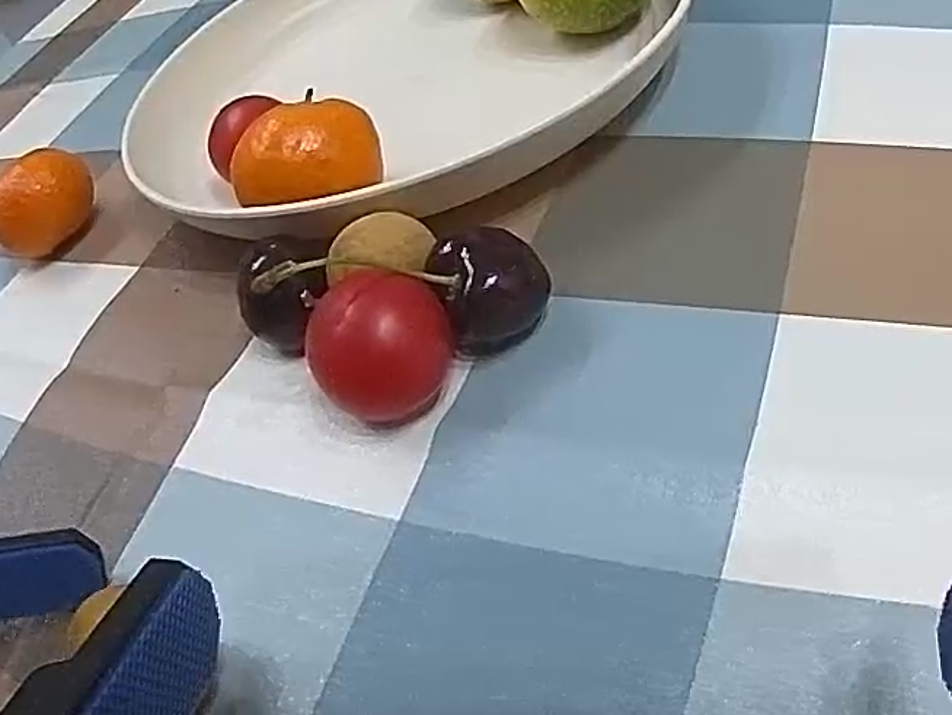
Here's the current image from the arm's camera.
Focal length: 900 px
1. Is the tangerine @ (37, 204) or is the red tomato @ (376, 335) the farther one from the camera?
the tangerine
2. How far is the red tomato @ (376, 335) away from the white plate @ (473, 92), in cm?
roughly 14.1 cm
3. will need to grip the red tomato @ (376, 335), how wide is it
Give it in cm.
roughly 3.4 cm
